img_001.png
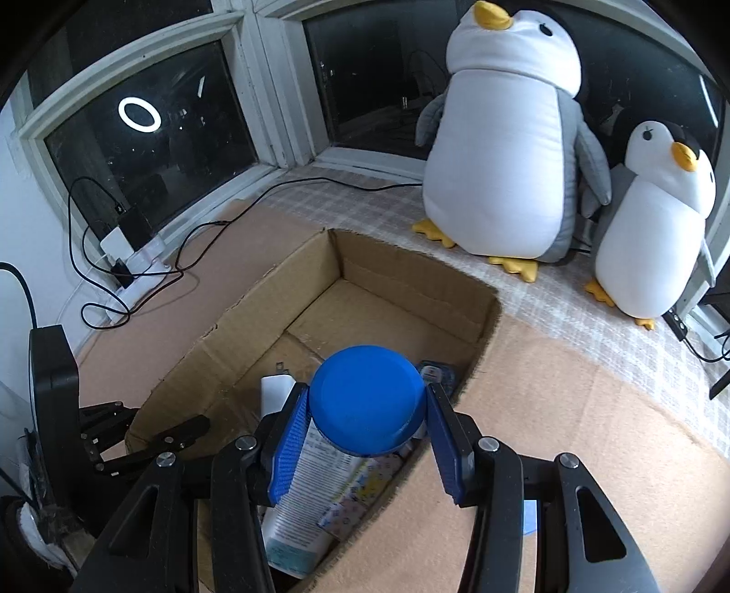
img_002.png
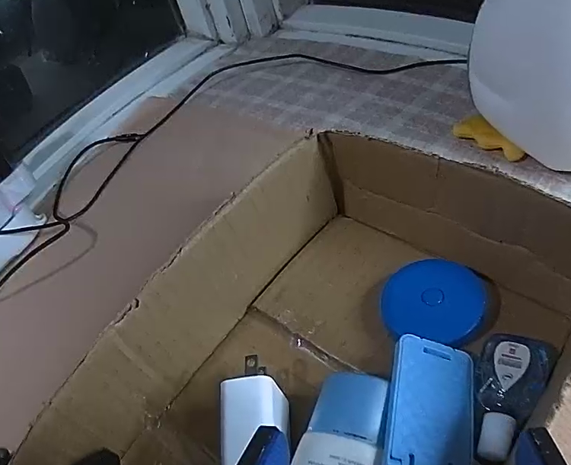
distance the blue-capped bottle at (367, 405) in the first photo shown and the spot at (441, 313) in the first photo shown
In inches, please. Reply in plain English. 5.3in
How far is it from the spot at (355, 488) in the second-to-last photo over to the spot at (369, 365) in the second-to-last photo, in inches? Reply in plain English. Straight line: 3.2in.
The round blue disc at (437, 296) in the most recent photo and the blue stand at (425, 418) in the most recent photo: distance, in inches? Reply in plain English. It's about 2.5in.
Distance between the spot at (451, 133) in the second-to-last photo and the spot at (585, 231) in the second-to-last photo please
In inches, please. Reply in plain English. 8.6in or so.
